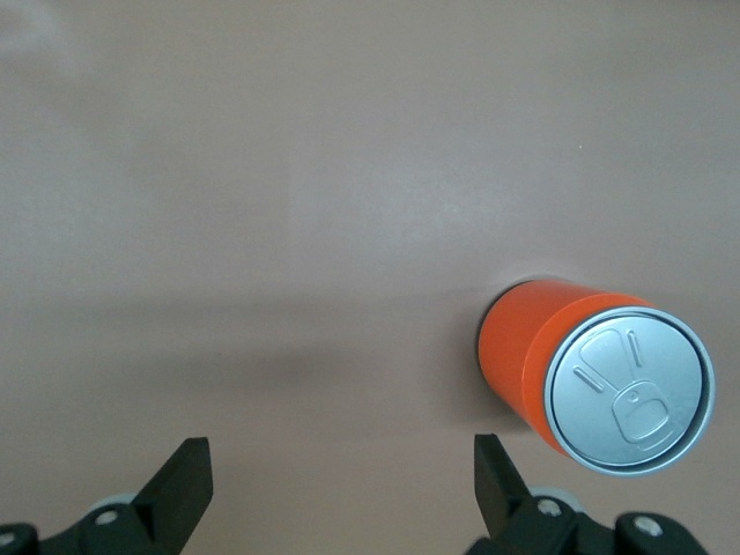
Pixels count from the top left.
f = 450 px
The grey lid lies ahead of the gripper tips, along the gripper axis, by 24.7 centimeters.
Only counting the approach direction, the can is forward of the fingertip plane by 24.7 centimeters.
